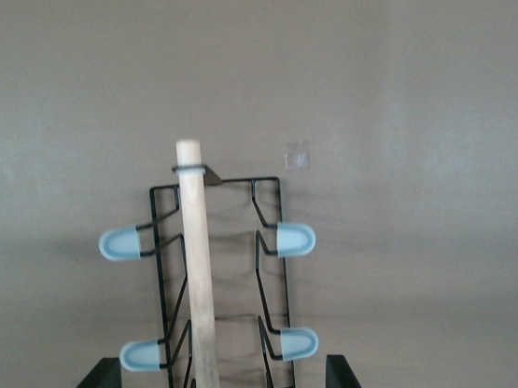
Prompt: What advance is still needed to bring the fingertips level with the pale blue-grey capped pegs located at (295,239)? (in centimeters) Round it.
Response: approx. 7cm

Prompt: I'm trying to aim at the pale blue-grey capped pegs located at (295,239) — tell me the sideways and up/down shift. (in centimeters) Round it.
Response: right 4cm, then up 5cm

